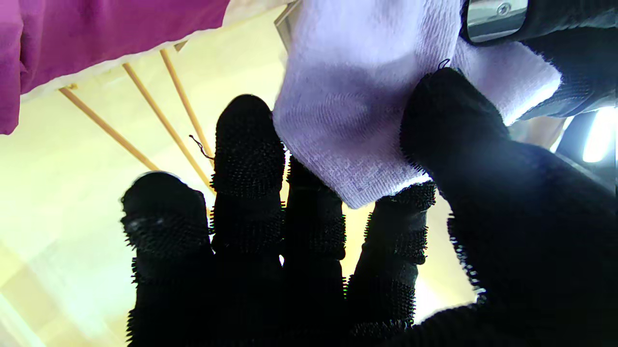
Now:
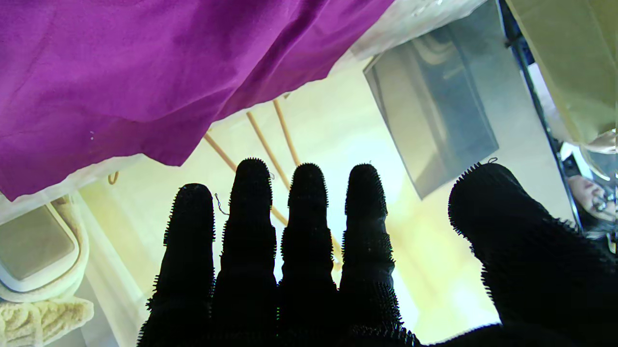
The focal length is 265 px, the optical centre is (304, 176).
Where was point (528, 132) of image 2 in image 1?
hidden
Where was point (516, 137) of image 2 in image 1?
hidden
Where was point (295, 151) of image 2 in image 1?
[194, 114]
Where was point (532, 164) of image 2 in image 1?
hidden
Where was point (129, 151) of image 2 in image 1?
out of view
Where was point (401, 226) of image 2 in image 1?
hidden
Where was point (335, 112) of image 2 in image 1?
[242, 69]
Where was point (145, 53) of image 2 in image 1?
out of view
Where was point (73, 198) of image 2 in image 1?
out of view
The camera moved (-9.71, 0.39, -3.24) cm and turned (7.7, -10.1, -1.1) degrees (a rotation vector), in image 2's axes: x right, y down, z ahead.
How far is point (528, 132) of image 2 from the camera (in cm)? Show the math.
In image 1: hidden, so can't triangulate
Depth by eye ~ 86.5 cm
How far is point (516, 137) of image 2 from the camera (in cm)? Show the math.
In image 1: hidden, so can't triangulate
Depth by eye ~ 84.7 cm
